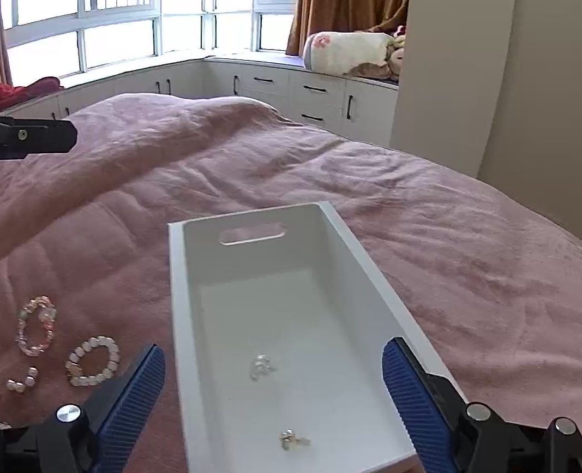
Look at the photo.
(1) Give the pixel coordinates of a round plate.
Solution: not visible
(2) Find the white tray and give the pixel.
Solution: x=188, y=327
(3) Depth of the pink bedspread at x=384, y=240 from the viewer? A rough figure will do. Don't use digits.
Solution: forty-nine centimetres
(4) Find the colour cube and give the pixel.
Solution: not in this picture
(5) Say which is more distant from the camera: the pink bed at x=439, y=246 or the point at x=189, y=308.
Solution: the pink bed at x=439, y=246
